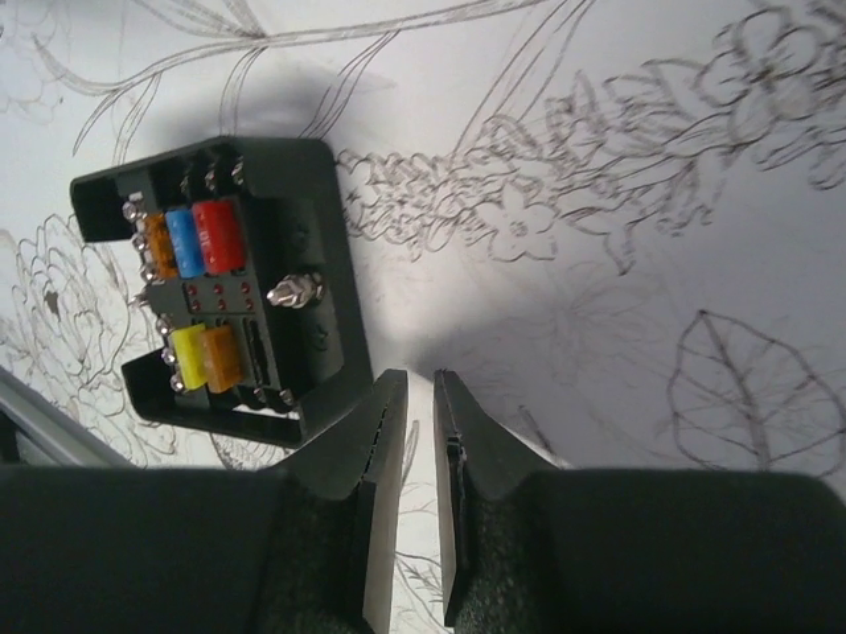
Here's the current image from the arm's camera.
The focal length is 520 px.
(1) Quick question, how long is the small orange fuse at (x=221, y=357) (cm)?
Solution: 2 centimetres
